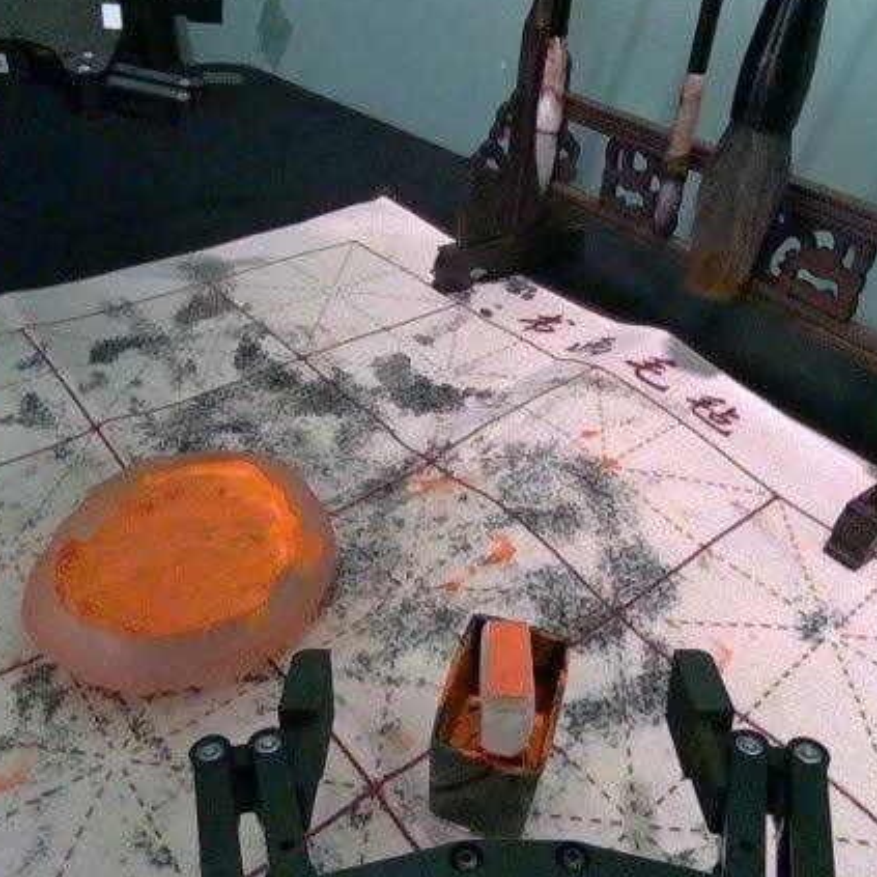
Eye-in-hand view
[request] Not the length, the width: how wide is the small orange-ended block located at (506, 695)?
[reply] 11 millimeters.
